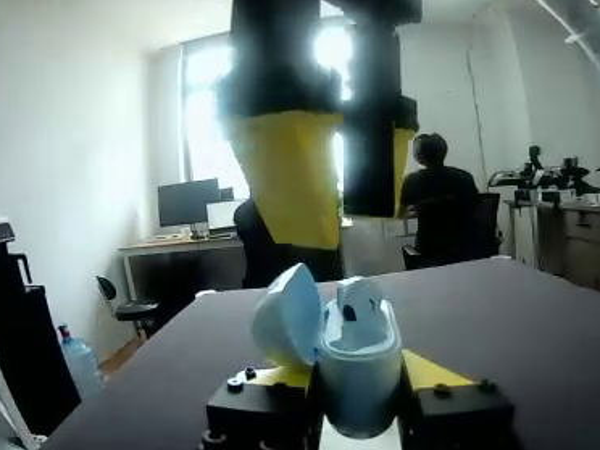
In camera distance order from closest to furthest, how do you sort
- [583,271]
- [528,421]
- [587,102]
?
1. [528,421]
2. [583,271]
3. [587,102]

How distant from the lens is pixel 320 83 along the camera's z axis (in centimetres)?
7.2

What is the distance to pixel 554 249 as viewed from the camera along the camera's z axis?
5.412ft

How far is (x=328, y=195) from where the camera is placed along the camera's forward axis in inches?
3.39

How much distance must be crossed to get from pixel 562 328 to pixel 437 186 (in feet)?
4.730

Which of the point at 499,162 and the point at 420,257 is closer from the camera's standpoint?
the point at 420,257

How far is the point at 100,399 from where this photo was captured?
0.297m

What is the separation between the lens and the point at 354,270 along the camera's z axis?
8.083ft

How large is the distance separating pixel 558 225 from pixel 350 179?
208.5 cm

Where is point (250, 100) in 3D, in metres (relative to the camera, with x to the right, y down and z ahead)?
(-0.012, -0.027, 0.072)

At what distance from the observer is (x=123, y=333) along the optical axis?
220.2cm

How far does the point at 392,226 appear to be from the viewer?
7.716 feet

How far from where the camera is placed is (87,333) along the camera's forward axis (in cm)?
183.1

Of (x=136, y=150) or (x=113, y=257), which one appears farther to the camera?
(x=136, y=150)

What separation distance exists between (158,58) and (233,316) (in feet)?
10.065

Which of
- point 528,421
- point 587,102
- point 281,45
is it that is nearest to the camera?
point 281,45

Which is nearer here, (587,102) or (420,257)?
(420,257)

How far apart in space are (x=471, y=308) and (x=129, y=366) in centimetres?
47.3

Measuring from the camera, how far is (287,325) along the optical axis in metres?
0.094

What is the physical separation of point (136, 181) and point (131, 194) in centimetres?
13.1

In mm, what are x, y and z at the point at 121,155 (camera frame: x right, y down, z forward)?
(-1425, -531, 2381)

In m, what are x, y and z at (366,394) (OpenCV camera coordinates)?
(0.018, 0.049, 0.088)

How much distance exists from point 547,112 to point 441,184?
1630mm
